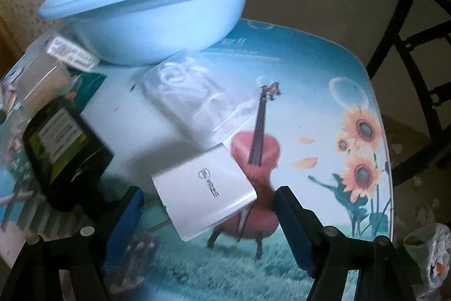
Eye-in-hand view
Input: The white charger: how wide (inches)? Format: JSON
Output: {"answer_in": 1.7}
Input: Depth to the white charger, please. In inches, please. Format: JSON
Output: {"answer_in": 3.8}
